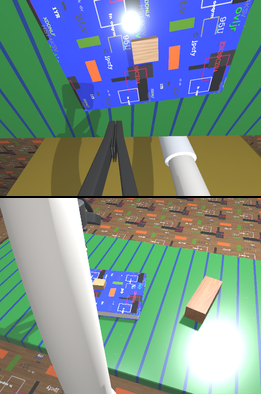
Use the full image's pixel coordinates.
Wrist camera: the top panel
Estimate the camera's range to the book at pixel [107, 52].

16.0 cm

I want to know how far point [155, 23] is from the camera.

14.2 cm

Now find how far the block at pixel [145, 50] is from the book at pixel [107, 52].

5.2 cm

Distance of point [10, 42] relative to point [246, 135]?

196.8 cm

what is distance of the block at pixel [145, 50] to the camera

14.5 cm

